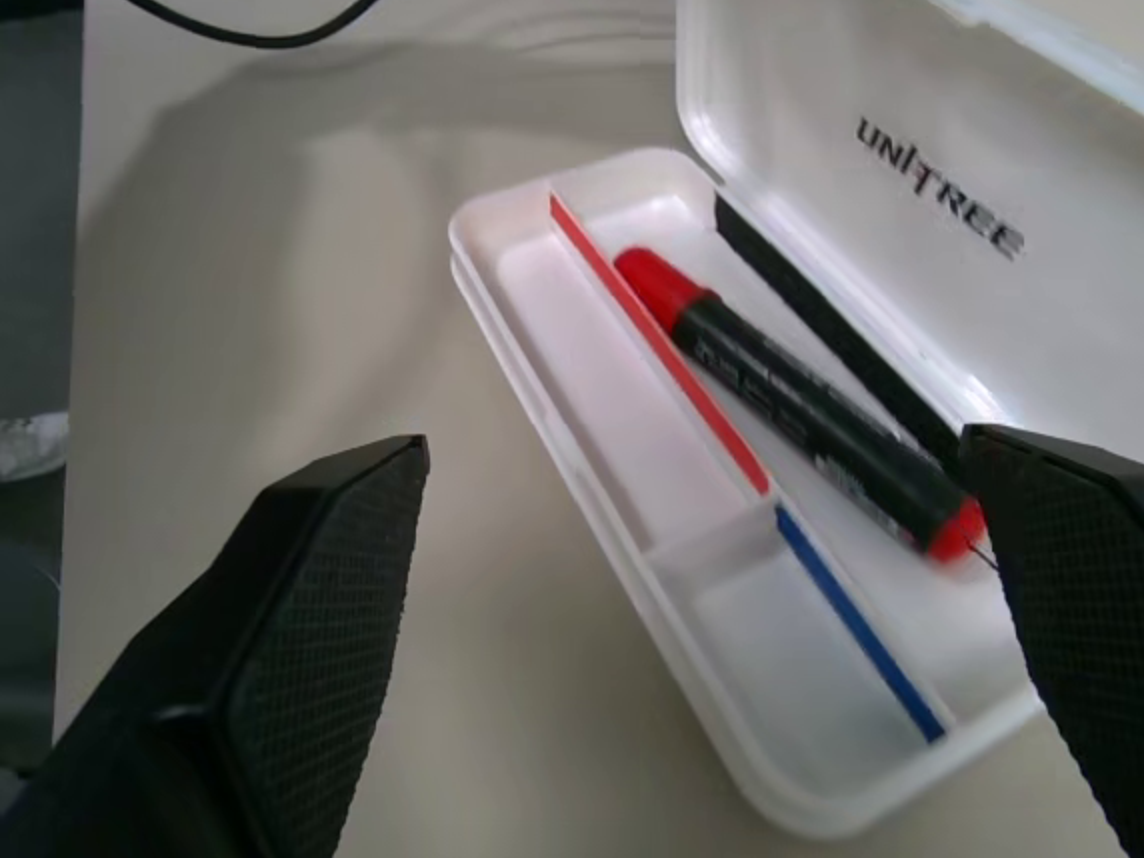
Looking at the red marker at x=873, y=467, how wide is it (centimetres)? The red marker at x=873, y=467: about 1.7 cm.
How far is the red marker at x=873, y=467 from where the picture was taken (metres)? Approximately 0.187 m.
